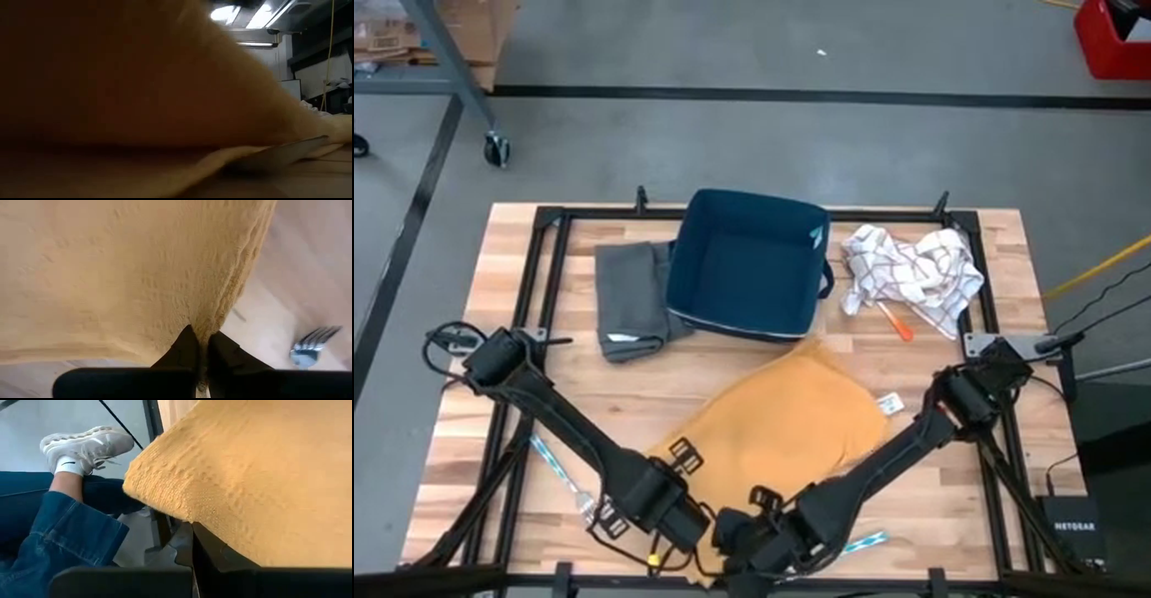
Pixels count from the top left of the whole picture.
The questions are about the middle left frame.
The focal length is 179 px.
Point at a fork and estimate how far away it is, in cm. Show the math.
Position in the image: (313, 347)
Edge pixels: (296, 365), (324, 327)
Apparent size = sqrt((324 - 296)^2 + (365 - 327)^2) = 47 px
Actual size ≈ 5.2 cm
Depth = focal length * actual size / apparent size = 179 * 5.2 / 47 = 19.8 cm
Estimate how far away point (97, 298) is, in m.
0.175
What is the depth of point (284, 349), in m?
0.192
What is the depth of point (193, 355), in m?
0.065
